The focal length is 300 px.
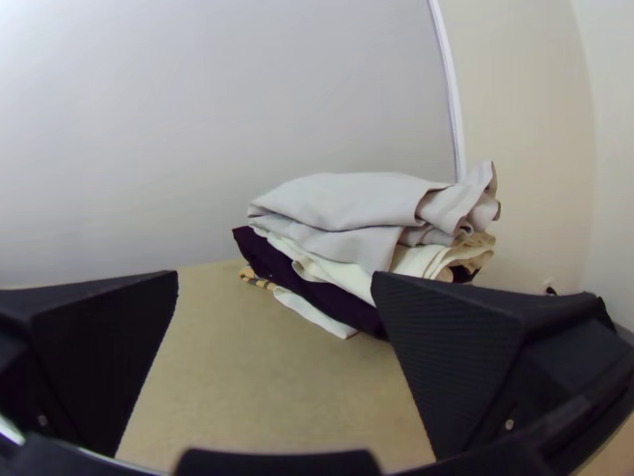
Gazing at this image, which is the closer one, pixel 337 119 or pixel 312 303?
pixel 312 303

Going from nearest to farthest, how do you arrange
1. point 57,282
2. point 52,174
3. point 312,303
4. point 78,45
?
1. point 312,303
2. point 78,45
3. point 52,174
4. point 57,282

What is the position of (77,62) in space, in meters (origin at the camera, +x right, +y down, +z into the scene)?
(-0.524, -0.379, 0.426)

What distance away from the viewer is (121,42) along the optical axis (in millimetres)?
444

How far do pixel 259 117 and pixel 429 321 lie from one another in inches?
23.02

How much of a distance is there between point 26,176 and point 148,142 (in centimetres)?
36.8

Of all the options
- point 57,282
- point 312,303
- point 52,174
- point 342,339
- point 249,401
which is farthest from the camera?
point 57,282

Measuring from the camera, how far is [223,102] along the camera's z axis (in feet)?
1.795

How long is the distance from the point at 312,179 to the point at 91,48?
579 millimetres

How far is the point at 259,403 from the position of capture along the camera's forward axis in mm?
232

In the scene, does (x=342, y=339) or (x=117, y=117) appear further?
(x=117, y=117)

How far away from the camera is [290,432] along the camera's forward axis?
0.656ft

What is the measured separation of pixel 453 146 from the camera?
2.306ft

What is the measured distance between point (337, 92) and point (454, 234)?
1.579ft

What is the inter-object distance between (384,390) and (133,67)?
69.5 centimetres

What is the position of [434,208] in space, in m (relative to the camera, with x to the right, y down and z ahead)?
(0.098, -0.022, 0.236)

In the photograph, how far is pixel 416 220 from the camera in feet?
0.786

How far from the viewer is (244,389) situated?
0.816 ft

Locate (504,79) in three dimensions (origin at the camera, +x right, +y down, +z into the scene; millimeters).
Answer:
(416, -315, 488)

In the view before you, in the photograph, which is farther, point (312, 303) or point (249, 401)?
point (312, 303)

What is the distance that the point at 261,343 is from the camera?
31.4cm

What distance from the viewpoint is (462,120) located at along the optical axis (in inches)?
25.99

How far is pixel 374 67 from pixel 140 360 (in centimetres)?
69.7
